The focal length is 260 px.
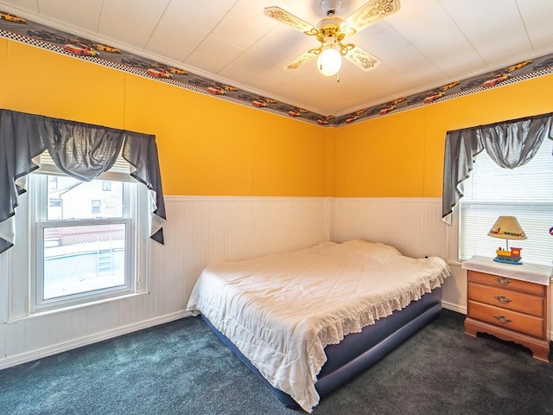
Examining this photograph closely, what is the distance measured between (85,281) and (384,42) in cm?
336

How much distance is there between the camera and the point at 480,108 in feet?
9.02

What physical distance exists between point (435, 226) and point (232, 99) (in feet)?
9.32

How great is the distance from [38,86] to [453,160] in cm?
390

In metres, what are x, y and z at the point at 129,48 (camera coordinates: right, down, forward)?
(-1.33, -1.44, 2.37)

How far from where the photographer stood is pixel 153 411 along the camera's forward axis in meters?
1.55

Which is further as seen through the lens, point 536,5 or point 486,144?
point 486,144

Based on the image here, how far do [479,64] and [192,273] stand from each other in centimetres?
365

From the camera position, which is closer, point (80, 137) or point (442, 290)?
point (80, 137)

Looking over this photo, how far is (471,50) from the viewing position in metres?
2.36

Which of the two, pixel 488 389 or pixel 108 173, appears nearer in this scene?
pixel 488 389

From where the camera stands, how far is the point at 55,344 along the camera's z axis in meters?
2.11

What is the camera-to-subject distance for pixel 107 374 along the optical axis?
1871 mm

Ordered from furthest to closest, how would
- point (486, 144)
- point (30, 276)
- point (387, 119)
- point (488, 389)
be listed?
point (387, 119) → point (486, 144) → point (30, 276) → point (488, 389)

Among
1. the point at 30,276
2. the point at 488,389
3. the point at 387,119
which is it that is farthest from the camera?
the point at 387,119

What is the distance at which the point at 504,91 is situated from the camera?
8.54 feet

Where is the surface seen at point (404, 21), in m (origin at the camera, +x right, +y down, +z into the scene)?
(0.97, -1.41, 1.98)

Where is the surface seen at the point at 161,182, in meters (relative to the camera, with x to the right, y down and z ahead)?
(-1.11, -0.24, 2.52)

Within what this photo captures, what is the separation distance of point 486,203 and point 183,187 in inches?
126

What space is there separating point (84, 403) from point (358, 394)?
1.72 m

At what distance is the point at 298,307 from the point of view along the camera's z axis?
1.79m

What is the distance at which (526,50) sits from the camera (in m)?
2.37

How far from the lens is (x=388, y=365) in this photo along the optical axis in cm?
199
